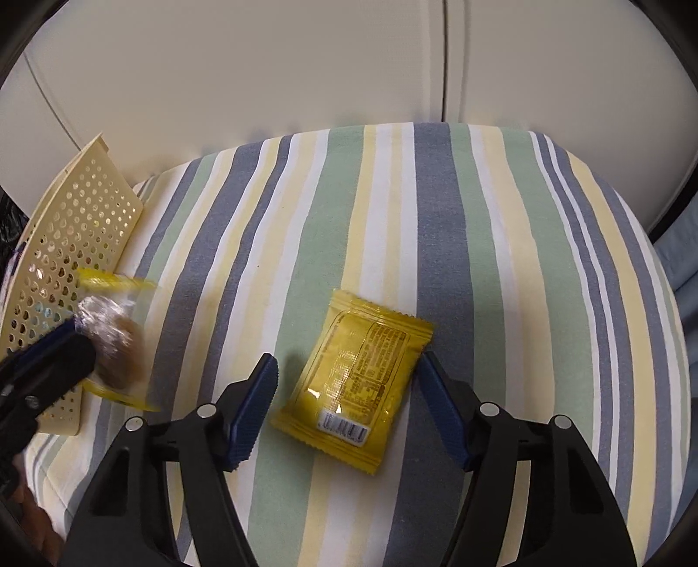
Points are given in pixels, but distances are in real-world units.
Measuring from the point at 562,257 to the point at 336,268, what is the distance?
15.0 centimetres

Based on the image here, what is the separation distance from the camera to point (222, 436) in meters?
0.07

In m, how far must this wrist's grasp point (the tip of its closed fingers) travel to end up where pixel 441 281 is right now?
0.06

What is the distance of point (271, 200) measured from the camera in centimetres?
18.8

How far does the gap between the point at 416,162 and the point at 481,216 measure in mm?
66

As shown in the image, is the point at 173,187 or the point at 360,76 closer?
the point at 360,76

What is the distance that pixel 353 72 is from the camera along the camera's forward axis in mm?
164

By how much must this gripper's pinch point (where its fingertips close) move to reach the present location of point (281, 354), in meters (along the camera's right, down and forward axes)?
(-0.037, -0.001, 0.007)

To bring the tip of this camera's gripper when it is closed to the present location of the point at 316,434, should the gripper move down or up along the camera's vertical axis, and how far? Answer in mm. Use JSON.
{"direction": "down", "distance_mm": 29}

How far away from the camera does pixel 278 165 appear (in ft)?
0.68

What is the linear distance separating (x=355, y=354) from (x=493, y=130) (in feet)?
0.73

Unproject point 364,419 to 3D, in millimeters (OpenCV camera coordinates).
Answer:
(7, 57, 106)

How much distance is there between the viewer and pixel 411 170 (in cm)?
18.2

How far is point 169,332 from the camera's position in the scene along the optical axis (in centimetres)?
15.1

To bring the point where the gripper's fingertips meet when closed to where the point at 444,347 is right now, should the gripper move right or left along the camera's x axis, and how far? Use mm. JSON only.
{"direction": "right", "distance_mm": 46}

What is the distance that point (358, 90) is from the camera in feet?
0.59

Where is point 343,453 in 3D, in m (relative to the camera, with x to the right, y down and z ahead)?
(-0.002, 0.073, 0.102)

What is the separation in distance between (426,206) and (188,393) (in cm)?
18.9

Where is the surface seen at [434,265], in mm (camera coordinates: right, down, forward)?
(48, -12, 146)

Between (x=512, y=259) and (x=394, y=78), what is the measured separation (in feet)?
0.54

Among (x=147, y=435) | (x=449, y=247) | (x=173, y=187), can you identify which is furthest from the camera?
(x=173, y=187)

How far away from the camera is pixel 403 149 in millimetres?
191

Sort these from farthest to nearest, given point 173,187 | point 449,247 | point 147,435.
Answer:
point 173,187 → point 449,247 → point 147,435

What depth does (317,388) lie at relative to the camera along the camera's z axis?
0.376 feet

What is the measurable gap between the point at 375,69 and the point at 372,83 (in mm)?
14

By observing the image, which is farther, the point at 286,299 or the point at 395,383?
the point at 286,299
